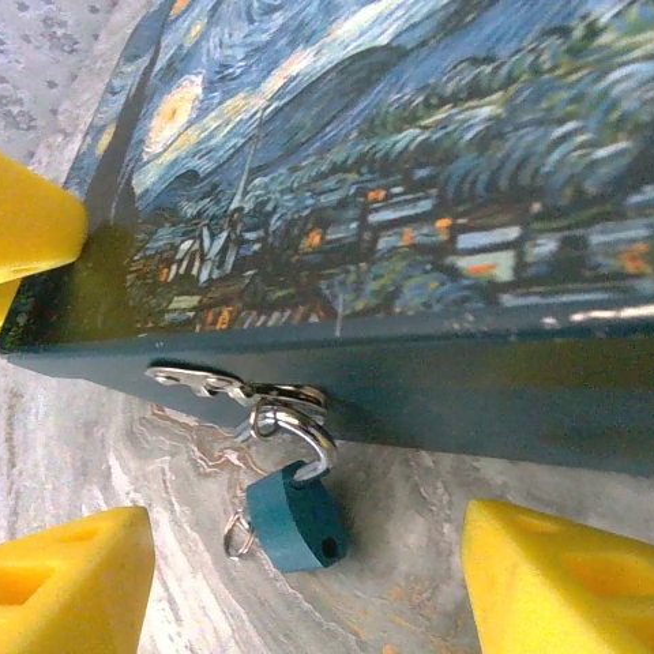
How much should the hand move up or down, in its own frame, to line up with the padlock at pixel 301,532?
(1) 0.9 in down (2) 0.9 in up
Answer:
1
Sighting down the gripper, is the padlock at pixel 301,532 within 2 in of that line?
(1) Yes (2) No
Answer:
1
